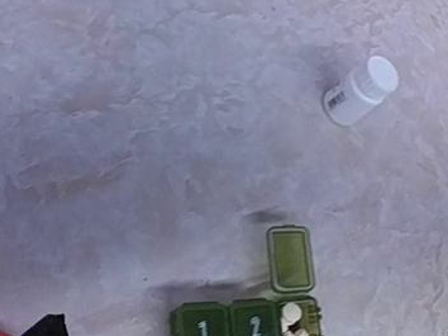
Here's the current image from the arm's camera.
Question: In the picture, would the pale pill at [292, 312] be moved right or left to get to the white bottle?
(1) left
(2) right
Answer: (2) right

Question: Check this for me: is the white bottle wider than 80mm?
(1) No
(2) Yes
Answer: (1) No

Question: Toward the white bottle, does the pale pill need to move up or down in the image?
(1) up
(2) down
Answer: (1) up

